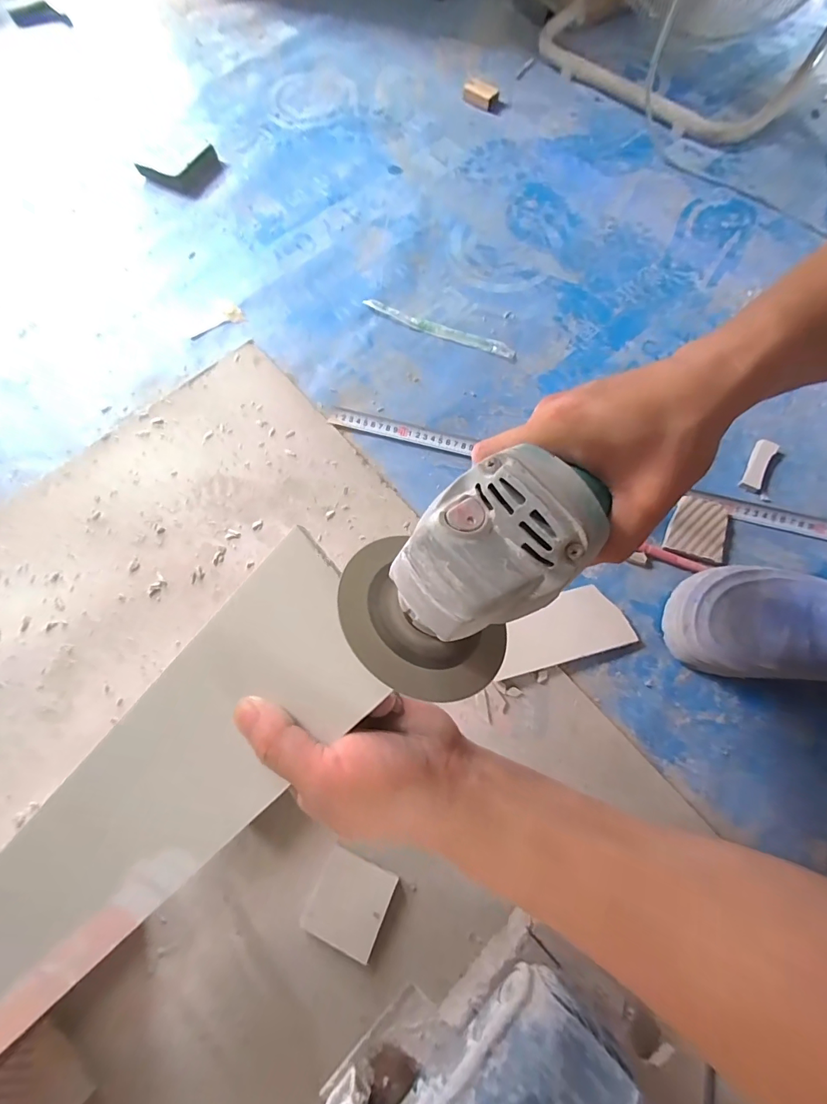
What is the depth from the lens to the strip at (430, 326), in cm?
60.6
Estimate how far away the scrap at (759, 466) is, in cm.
51.9
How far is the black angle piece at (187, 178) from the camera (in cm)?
70.9
